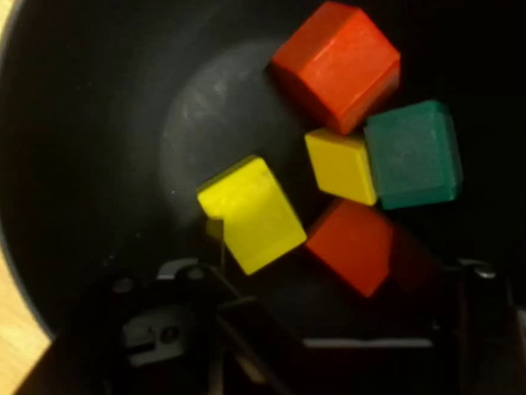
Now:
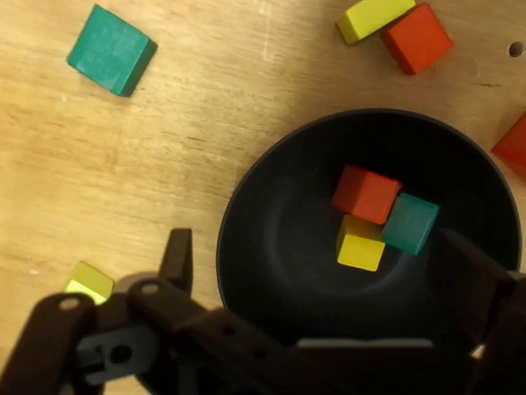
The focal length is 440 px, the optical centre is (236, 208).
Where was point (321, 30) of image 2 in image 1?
out of view
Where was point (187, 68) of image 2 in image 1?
out of view
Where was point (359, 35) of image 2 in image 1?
out of view
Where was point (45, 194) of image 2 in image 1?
out of view
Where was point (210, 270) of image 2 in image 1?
hidden
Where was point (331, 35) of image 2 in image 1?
out of view
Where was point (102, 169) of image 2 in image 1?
out of view
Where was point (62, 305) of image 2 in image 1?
on the gripper
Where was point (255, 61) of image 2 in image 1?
out of view
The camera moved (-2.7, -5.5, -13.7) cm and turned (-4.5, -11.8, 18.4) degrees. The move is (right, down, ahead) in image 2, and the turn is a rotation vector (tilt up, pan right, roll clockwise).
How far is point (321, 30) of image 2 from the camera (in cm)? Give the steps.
In image 1: out of view, so can't triangulate
Estimated depth ≈ 28.5 cm
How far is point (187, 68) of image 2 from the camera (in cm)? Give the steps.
In image 1: out of view, so can't triangulate
Estimated depth ≈ 29.2 cm
